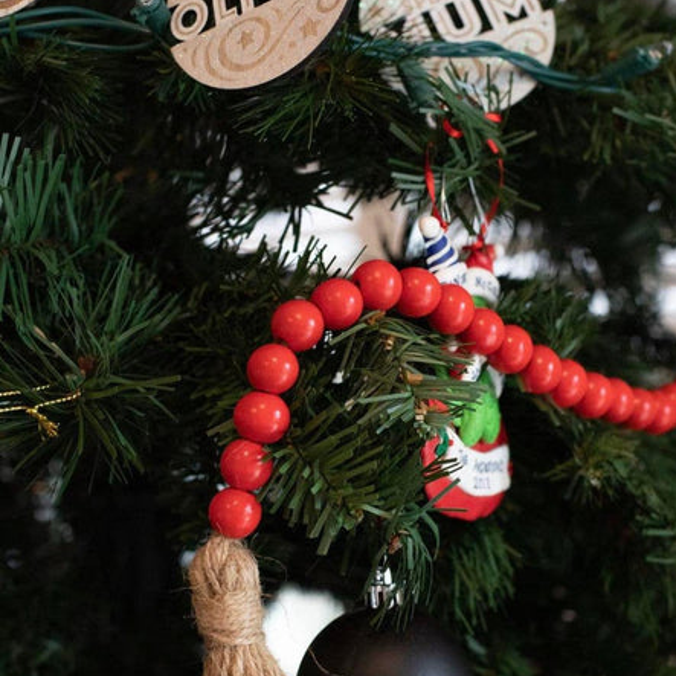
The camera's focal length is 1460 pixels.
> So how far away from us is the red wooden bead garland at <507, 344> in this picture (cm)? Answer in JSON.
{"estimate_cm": 51.6}
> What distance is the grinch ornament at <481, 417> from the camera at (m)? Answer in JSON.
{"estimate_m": 0.523}
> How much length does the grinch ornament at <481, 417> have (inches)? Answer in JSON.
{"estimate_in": 4.3}
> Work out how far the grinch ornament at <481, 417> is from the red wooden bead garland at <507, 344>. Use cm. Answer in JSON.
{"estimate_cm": 2.8}
